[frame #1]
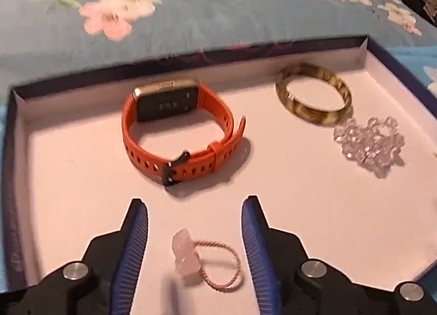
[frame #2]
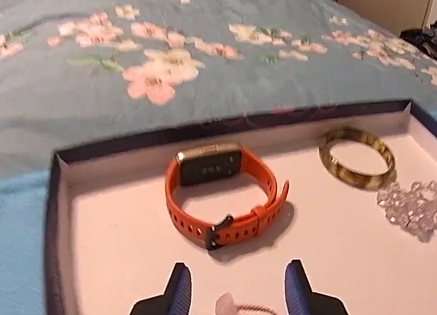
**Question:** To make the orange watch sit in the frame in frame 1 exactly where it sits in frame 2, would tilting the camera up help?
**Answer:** Yes.

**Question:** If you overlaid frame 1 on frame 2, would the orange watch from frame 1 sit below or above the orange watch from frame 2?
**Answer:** Above.

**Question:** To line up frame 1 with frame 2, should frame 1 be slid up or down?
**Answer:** Down.

